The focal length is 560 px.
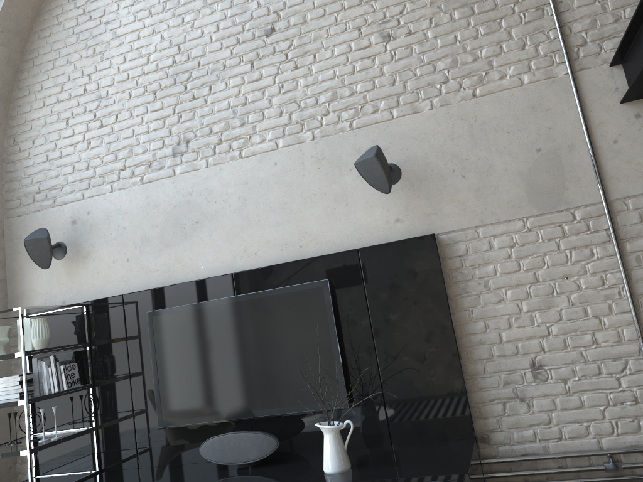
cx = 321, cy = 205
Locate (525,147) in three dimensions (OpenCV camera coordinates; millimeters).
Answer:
(1217, -344, 3309)

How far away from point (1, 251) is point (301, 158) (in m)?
2.60

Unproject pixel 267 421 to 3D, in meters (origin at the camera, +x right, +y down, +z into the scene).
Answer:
(-0.34, 1.36, 3.49)

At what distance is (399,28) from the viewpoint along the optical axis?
367 centimetres

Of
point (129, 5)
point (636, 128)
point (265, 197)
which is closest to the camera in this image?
point (636, 128)

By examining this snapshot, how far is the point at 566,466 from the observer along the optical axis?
303cm

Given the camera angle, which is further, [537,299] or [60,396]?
[60,396]

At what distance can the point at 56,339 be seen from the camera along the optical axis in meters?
4.08

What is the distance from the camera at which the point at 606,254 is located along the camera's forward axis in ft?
10.2

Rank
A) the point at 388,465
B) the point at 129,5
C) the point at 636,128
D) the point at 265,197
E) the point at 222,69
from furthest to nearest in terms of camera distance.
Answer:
1. the point at 129,5
2. the point at 222,69
3. the point at 265,197
4. the point at 636,128
5. the point at 388,465

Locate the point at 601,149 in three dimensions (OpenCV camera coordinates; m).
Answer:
(1.60, -0.32, 3.18)

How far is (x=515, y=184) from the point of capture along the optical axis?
3.30 metres

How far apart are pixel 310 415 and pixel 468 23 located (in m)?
2.64

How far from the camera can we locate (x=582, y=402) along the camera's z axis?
305 centimetres

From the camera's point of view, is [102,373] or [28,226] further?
[28,226]

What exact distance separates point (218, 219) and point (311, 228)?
2.26 ft

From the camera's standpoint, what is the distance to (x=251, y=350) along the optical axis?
3.52m

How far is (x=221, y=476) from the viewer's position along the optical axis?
10.4ft

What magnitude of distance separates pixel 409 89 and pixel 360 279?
126 centimetres

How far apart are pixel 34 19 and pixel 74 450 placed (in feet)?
11.3

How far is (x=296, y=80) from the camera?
152 inches

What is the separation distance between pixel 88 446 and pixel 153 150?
214 cm
